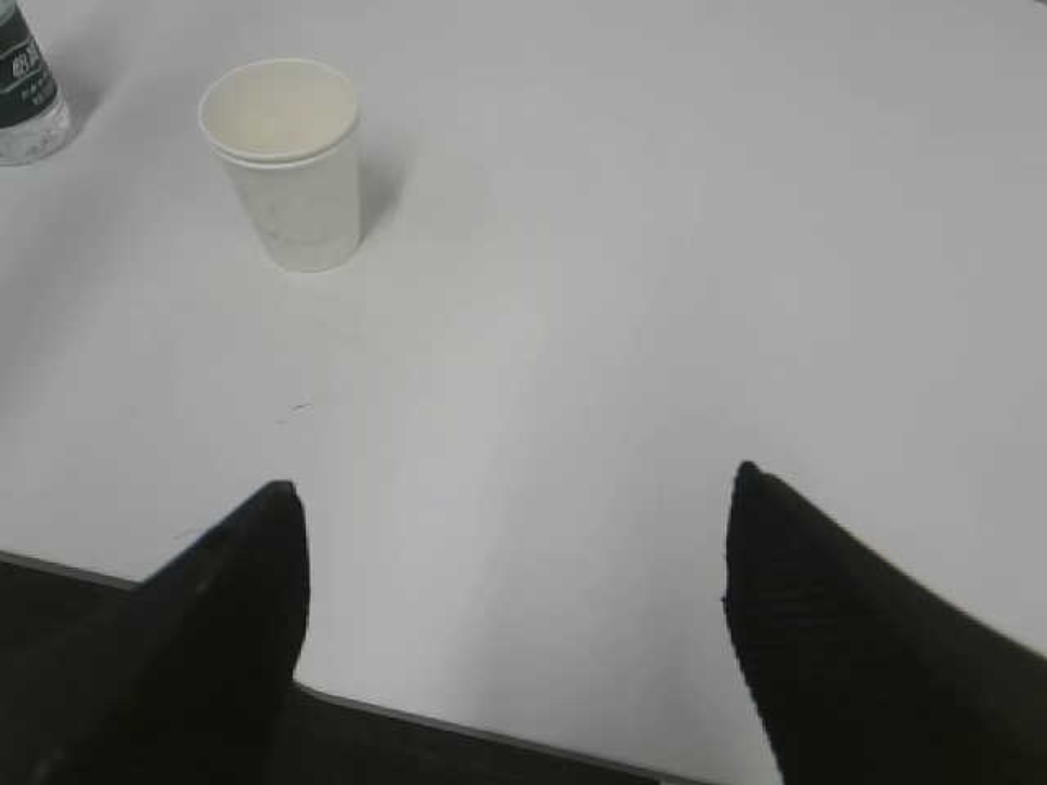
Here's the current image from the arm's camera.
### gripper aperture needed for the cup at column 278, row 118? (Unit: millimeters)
About 57 millimeters

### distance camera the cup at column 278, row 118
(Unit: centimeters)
About 38 centimeters

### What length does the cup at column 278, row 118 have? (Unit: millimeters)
About 98 millimeters

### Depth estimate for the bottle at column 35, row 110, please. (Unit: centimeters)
About 43 centimeters

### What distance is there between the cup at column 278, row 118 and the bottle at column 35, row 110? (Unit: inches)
About 6 inches

